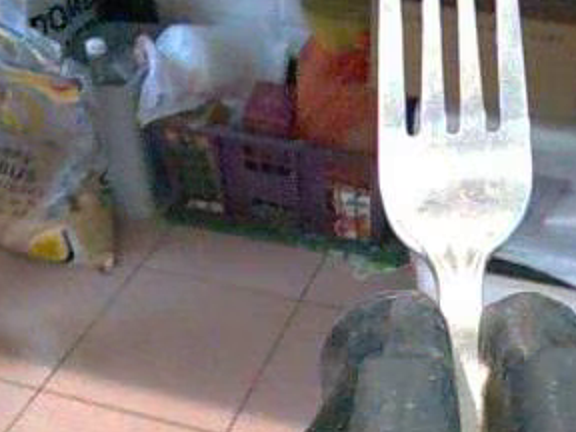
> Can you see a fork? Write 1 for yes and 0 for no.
1
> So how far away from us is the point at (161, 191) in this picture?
1.418 m
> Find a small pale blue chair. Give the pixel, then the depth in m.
not in frame
